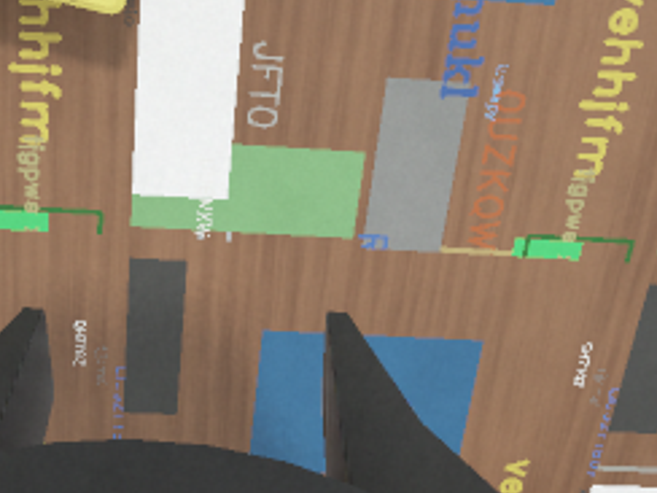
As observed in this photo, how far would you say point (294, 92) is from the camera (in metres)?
0.261

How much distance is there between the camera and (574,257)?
0.294 m

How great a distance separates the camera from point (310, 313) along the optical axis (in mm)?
292

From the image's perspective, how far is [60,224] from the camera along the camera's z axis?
0.269 metres

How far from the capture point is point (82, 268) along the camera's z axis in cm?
27.6

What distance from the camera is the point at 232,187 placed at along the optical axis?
10.66 inches

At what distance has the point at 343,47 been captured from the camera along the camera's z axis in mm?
257
